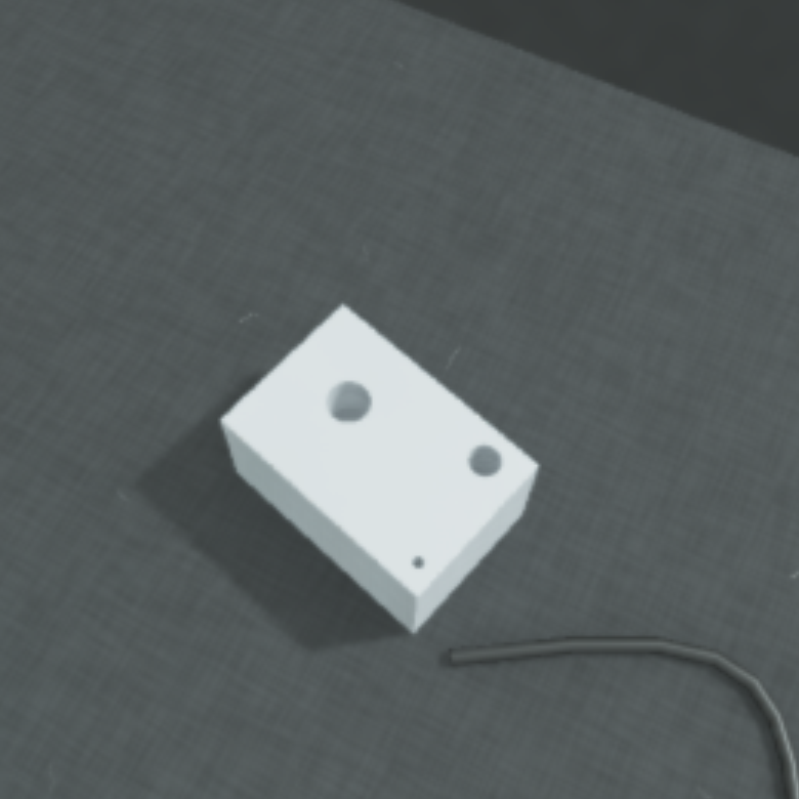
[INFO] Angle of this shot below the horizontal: 66 deg
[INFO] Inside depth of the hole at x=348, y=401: 0.024 m
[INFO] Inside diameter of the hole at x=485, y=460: 0.012 m
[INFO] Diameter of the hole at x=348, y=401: 0.017 m
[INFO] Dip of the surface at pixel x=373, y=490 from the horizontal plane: 0 deg
